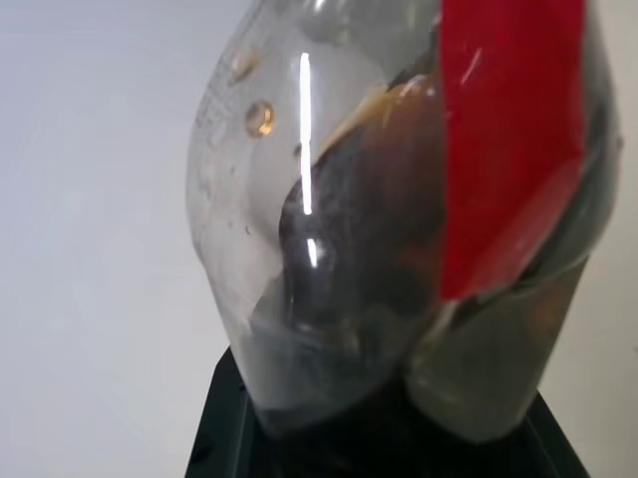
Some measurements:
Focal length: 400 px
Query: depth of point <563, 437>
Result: Close to 7 cm.
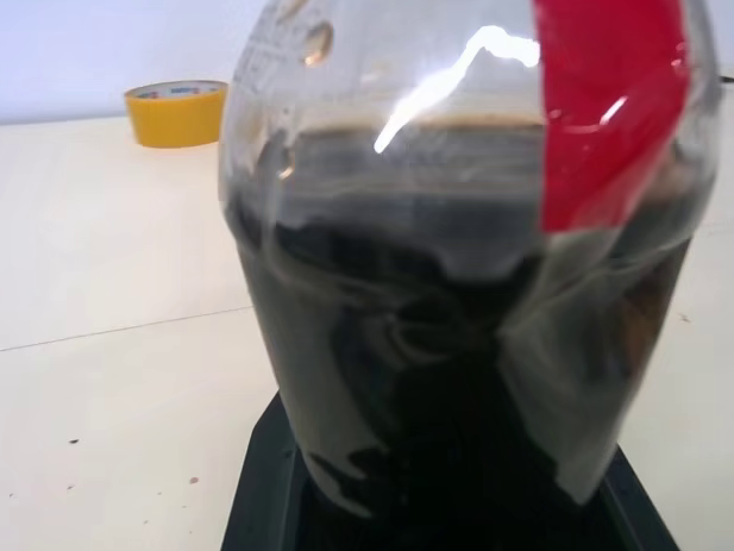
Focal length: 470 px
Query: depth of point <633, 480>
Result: Close to 6 cm.
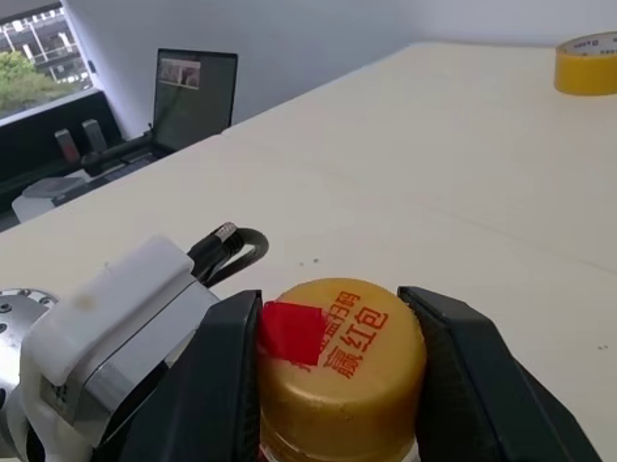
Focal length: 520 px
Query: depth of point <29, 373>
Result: Close to 12 cm.
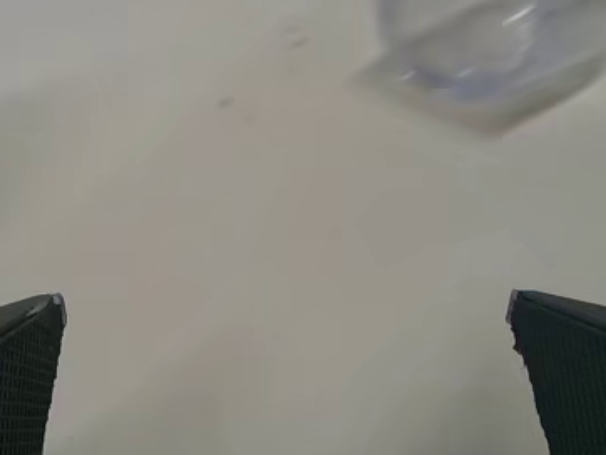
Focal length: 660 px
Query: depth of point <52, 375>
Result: Close to 9 cm.
